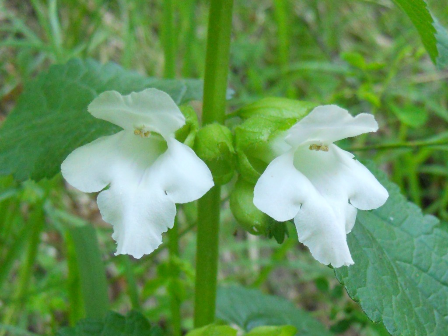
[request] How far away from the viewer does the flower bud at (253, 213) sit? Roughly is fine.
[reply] About 0.12 m from the camera.
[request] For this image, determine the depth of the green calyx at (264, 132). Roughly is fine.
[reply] 0.13 m or so.
